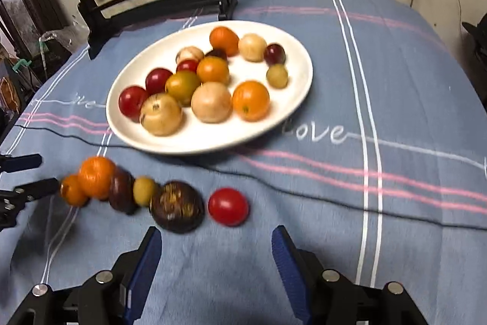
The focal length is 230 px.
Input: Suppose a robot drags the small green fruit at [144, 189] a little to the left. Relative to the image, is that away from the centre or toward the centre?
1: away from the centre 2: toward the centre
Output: 1: away from the centre
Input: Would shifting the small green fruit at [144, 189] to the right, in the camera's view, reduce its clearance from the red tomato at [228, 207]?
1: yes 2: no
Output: 1: yes
